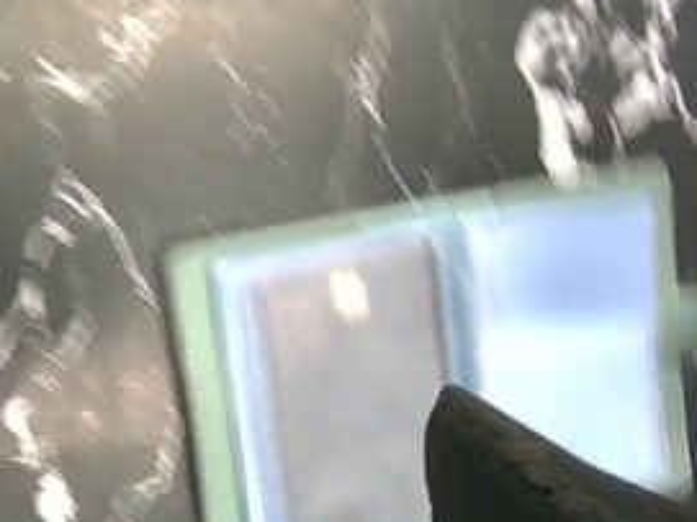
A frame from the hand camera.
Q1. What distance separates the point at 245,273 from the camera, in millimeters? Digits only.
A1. 277

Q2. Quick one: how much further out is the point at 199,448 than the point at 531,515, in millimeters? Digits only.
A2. 173

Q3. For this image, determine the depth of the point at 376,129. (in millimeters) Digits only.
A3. 295

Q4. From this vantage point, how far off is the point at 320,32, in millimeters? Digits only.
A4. 285

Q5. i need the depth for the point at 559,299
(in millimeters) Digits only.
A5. 316

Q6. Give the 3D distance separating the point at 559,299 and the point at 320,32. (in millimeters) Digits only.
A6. 108

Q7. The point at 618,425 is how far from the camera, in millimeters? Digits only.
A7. 330

